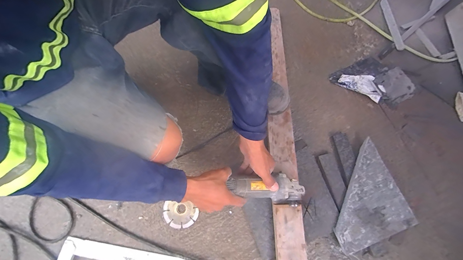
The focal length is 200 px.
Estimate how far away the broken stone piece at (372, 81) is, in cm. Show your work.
Opposite edges: (329, 78), (416, 90)
Actual size ≈ 31.5 cm
Apparent size = √((416 - 329)² + (90 - 78)²) = 88 px
Distance from the camera = focal length · actual size / apparent size = 200 · 31.5 / 88 = 71.6 cm
